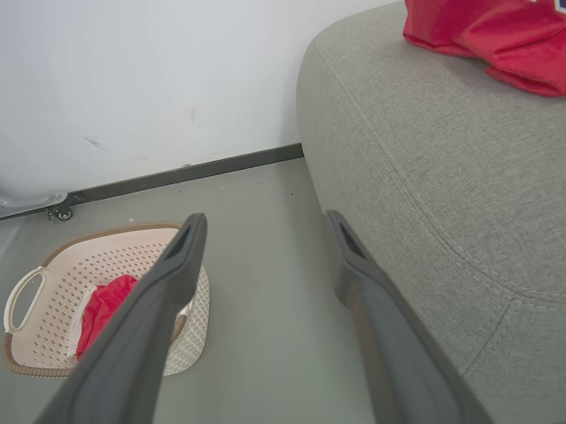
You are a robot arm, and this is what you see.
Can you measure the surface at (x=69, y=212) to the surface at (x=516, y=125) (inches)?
Looks like 36.0 inches.
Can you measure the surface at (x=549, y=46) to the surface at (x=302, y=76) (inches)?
Looks like 12.9 inches.
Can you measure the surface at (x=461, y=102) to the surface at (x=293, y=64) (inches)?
Looks like 16.4 inches.
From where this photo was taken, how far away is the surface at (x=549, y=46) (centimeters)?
21.8 centimeters or so.
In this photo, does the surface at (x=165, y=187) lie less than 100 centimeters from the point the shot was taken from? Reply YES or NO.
YES.
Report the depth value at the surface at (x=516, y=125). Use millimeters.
222 millimeters.
